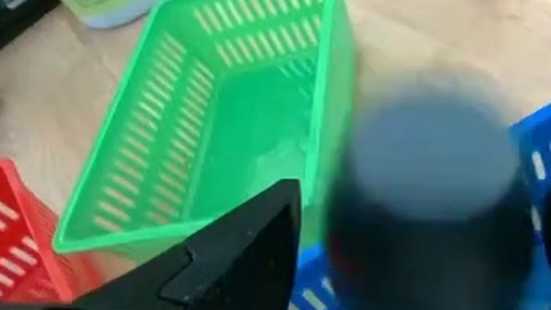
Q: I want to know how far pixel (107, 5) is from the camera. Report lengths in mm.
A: 430
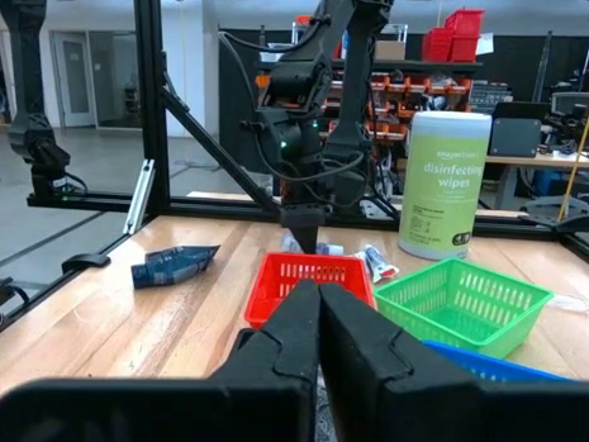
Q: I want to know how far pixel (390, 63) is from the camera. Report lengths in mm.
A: 2315
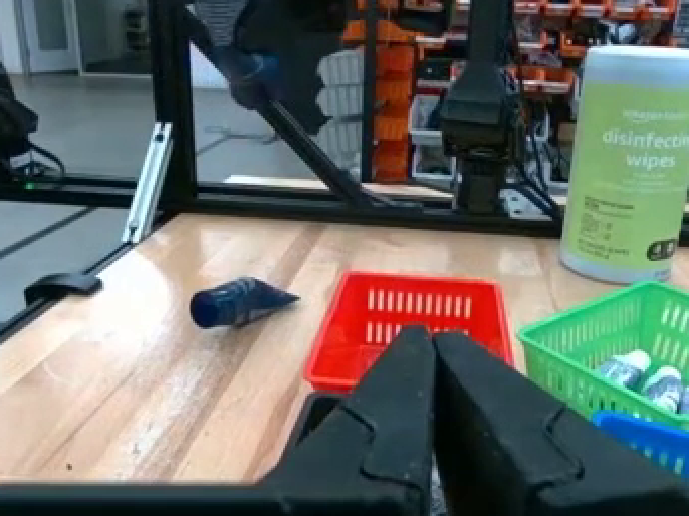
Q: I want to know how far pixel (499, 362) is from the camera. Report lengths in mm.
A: 88
